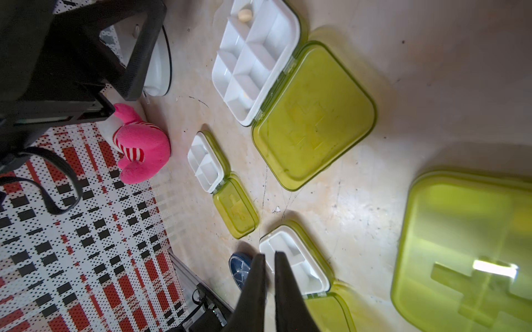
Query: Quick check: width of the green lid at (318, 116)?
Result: About 9.8 cm.
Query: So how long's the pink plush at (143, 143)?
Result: About 11.7 cm.
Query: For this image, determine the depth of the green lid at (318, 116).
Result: About 14.0 cm.
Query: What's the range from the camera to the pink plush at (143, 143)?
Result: About 30.9 cm.
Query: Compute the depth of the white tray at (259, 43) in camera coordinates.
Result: About 13.9 cm.
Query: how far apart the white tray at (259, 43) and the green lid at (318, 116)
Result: About 6.8 cm.
